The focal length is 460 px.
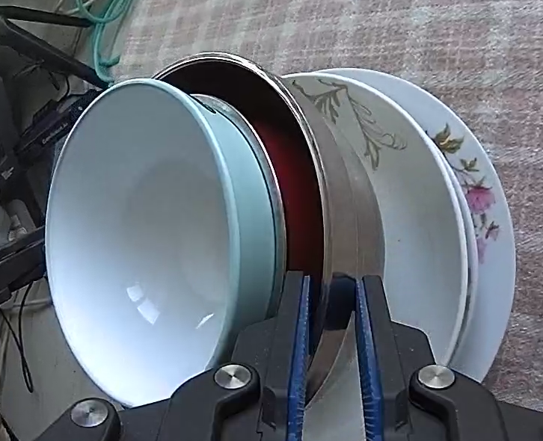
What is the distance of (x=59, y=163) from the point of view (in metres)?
0.176

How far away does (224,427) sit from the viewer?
7.5 centimetres

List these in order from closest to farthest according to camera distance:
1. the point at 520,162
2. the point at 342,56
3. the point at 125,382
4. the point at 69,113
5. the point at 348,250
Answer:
the point at 348,250 < the point at 125,382 < the point at 520,162 < the point at 342,56 < the point at 69,113

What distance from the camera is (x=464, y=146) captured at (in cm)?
18.5

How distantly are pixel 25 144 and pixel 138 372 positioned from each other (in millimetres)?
378

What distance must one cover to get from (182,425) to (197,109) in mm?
85

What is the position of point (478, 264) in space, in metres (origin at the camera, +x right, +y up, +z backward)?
(0.078, -0.018, -0.163)

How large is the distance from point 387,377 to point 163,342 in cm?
10.7

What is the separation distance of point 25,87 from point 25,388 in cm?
44.3

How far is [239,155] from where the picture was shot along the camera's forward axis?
12.4cm

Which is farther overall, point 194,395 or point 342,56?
point 342,56

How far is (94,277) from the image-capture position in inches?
7.06

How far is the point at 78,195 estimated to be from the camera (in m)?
0.179

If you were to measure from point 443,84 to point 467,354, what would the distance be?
5.40 inches

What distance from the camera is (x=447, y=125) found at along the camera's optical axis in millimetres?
191

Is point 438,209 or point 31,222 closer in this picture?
point 438,209

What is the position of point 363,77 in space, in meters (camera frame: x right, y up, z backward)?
(0.046, 0.071, -0.220)

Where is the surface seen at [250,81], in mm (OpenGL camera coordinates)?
(-7, 45, -147)

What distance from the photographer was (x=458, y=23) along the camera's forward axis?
0.707 ft

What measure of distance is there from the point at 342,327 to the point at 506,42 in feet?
0.548

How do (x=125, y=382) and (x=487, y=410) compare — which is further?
(x=125, y=382)

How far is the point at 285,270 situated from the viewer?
0.125 meters

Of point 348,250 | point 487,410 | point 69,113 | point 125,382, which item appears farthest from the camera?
point 69,113
